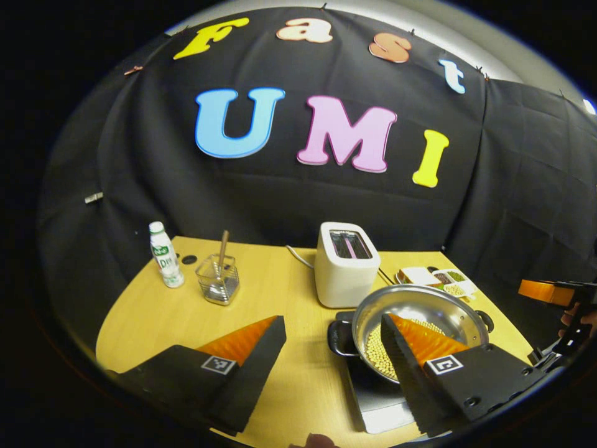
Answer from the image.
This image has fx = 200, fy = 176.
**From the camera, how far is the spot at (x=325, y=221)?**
About 83.5 cm.

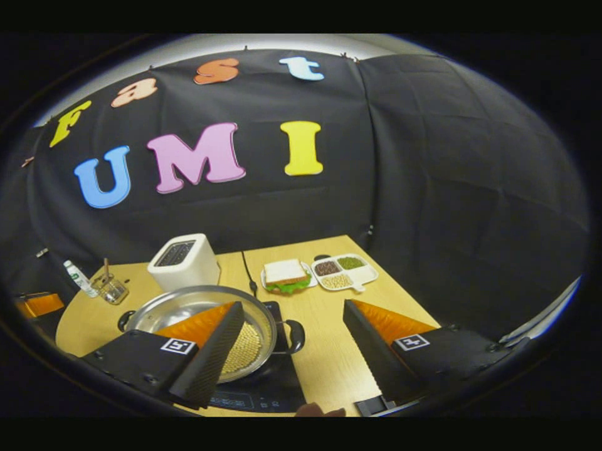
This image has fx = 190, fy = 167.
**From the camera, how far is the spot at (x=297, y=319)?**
About 34.7 cm.

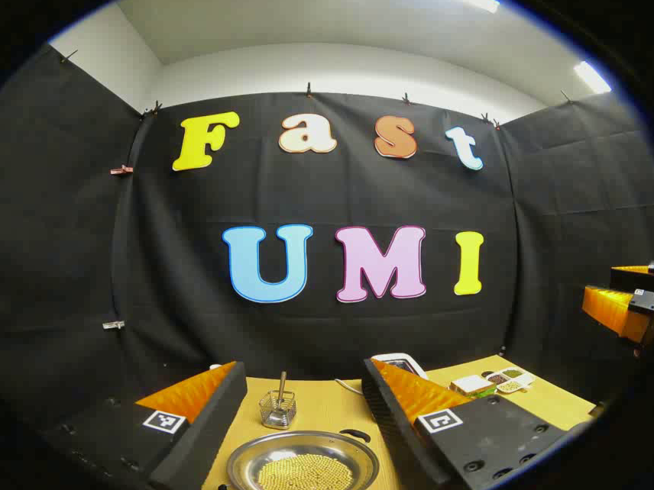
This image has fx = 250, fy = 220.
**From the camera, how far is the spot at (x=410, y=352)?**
About 91.8 cm.

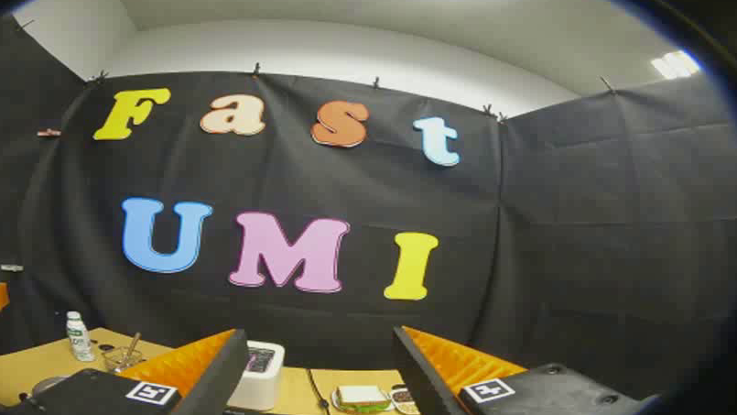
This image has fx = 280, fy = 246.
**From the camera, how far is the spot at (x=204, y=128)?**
About 80.1 cm.

